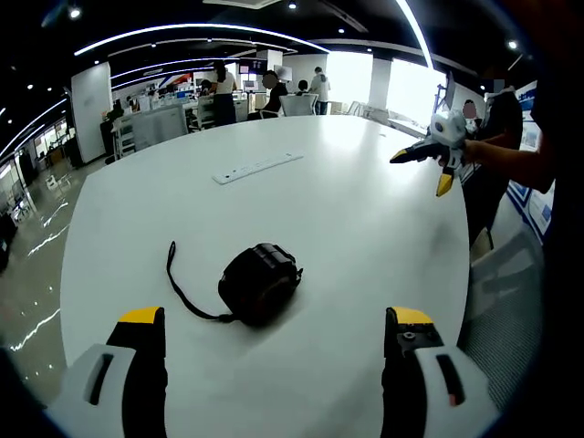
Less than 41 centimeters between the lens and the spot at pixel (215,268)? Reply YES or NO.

YES

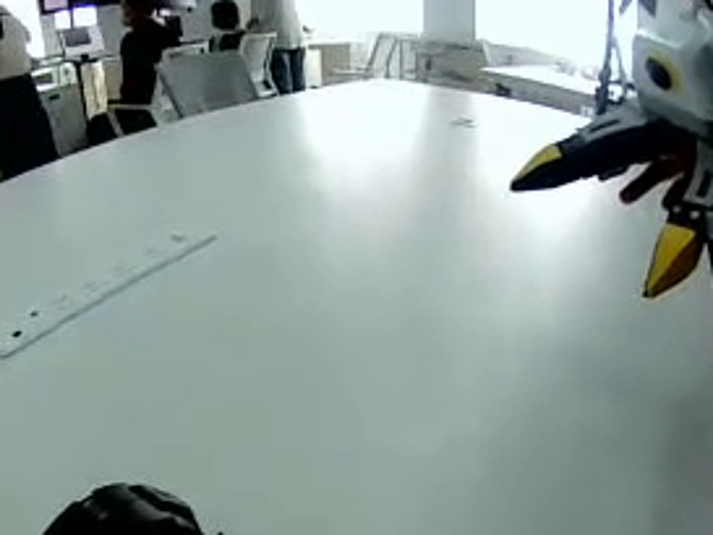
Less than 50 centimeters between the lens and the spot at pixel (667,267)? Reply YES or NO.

YES

